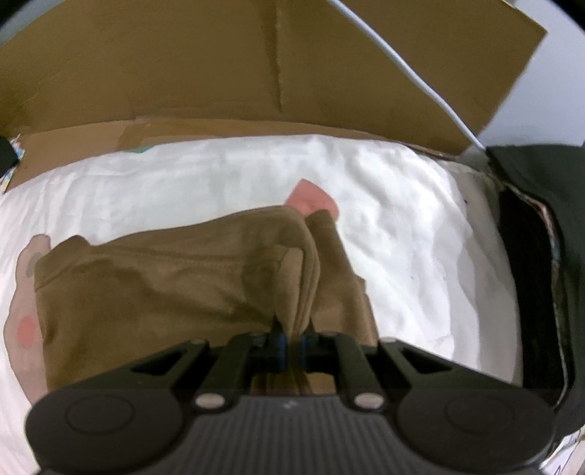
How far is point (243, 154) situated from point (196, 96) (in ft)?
0.351

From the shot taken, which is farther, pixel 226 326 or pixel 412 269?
pixel 412 269

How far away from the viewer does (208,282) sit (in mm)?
170

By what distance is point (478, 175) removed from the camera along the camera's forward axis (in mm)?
255

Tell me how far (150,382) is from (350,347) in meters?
0.066

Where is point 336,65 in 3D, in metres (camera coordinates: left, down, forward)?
(-0.044, -0.186, 0.209)

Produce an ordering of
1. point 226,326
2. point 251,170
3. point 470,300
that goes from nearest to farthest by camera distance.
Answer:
1. point 226,326
2. point 470,300
3. point 251,170

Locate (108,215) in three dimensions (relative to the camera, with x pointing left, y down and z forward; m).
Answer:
(0.194, -0.044, 0.233)

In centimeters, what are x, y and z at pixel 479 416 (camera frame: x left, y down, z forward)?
(-4.6, 3.9, 4.4)

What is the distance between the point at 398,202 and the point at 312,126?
137 millimetres

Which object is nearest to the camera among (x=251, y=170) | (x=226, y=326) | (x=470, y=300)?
(x=226, y=326)

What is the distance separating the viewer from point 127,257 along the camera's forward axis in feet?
0.604

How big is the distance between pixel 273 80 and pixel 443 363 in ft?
0.936

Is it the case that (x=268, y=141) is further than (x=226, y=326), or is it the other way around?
(x=268, y=141)

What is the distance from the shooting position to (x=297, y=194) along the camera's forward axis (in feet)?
0.772

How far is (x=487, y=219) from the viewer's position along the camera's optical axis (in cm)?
23.0

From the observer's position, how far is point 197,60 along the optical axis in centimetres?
21.6

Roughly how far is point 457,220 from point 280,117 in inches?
8.85

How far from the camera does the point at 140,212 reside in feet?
0.768

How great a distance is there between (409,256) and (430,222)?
4.1 centimetres

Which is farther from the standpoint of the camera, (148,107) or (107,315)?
(148,107)

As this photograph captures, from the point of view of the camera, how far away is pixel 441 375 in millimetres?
65

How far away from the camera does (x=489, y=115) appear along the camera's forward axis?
20.5 centimetres
